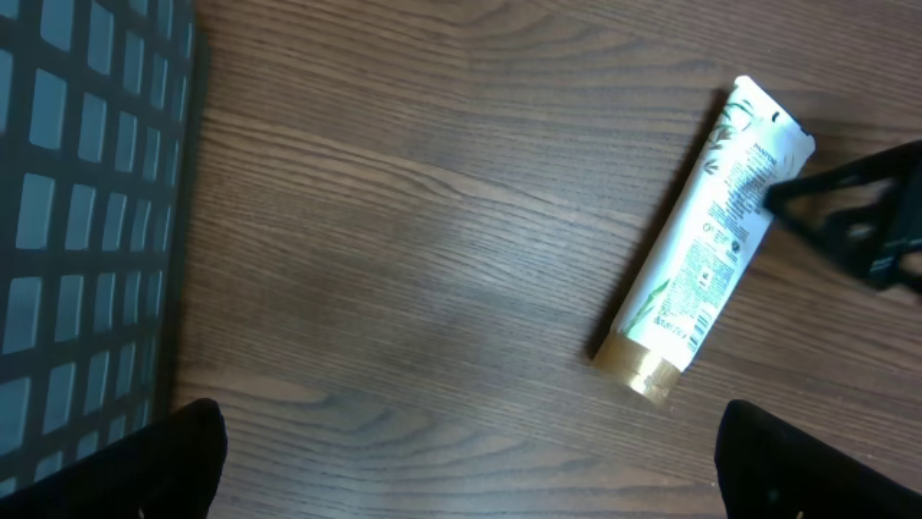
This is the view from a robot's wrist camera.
Between the two, the gold cap at 641,369 and the white tube at 759,149, which is the larger? -> the white tube
Width across the white tube at 759,149, please. Use metres. Round it. -> 0.06 m
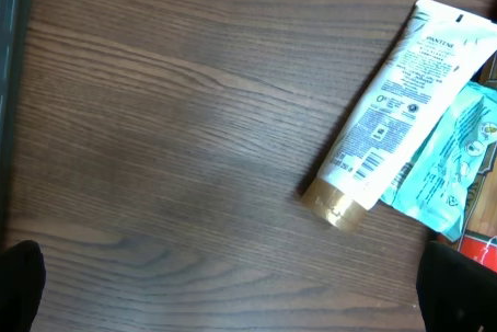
Width across the tube at 450,41, please. Use metres. Round it. -> 0.06 m
